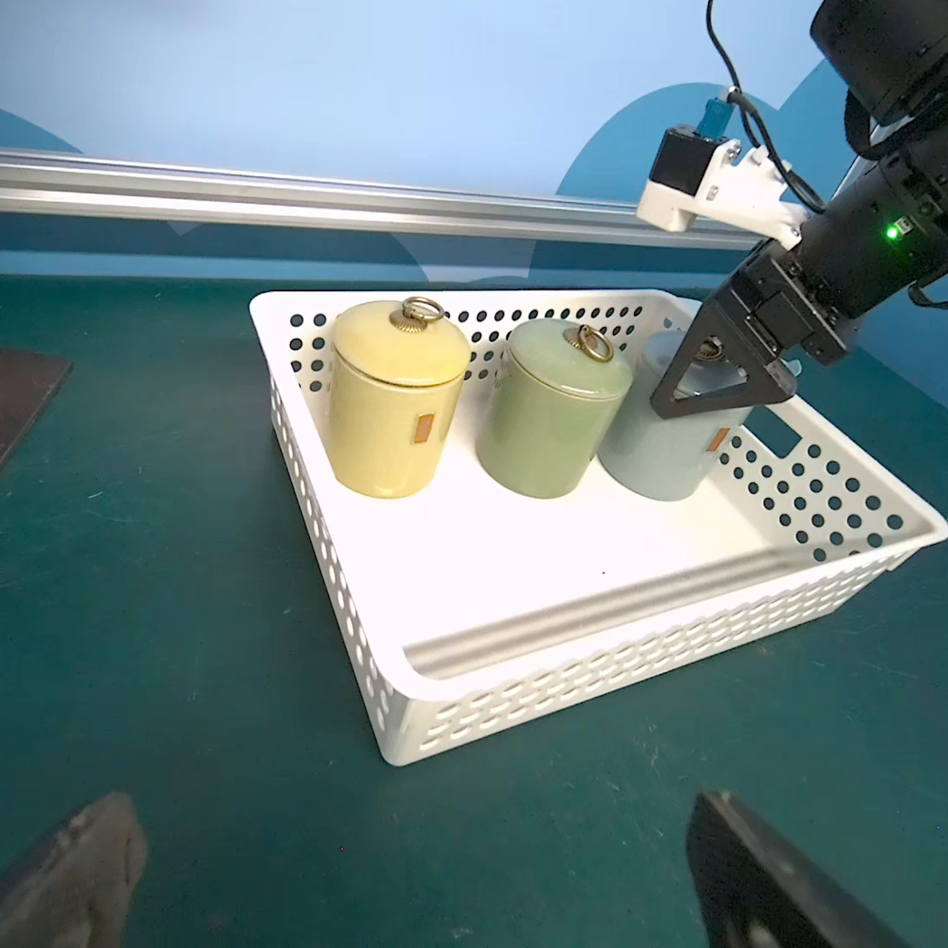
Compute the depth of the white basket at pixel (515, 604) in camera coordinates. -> 12.4 inches
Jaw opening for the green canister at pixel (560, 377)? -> 2.8 inches
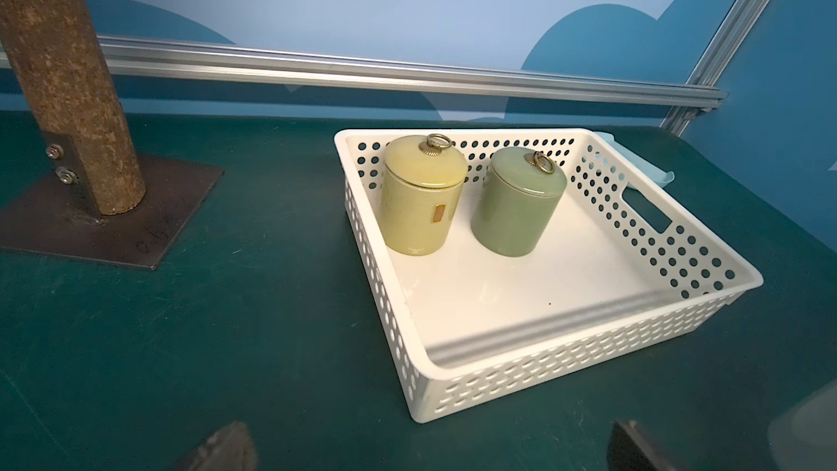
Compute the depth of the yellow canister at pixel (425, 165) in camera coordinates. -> 12.8 inches
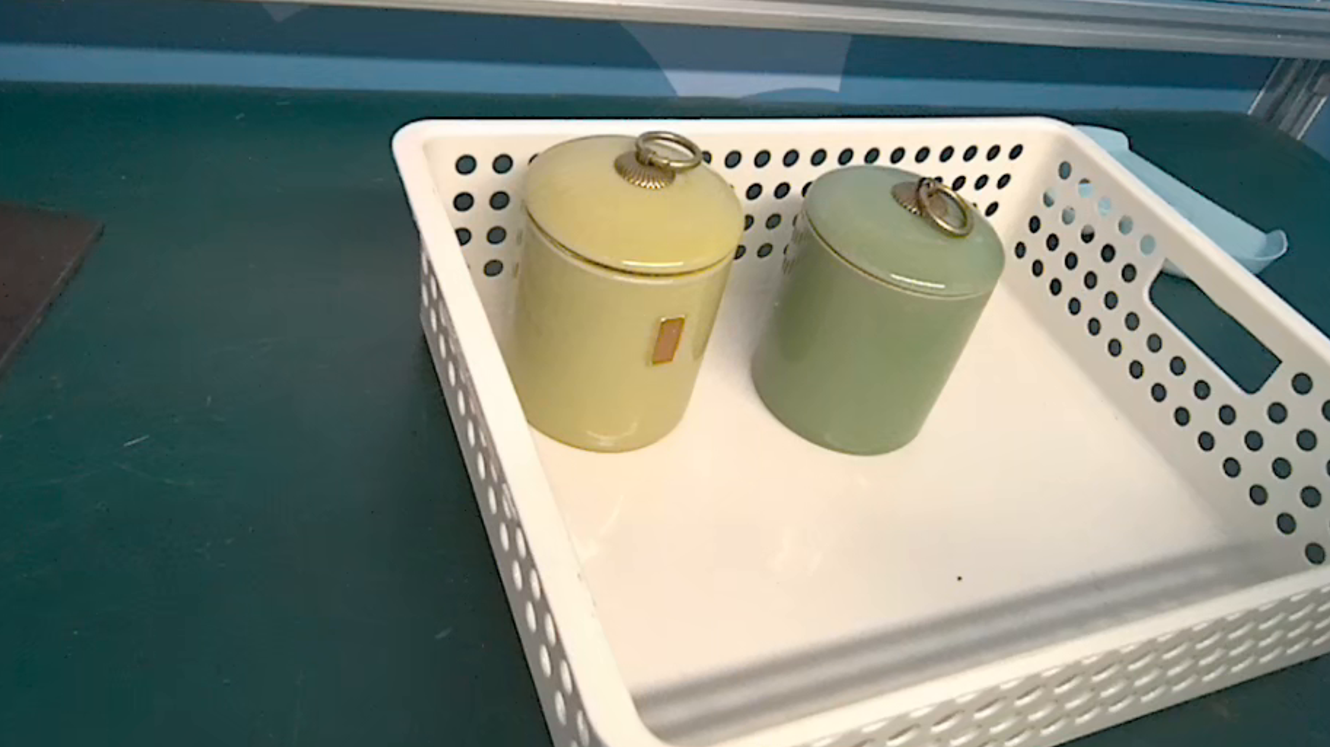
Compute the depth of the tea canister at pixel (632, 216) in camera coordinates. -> 12.8 inches
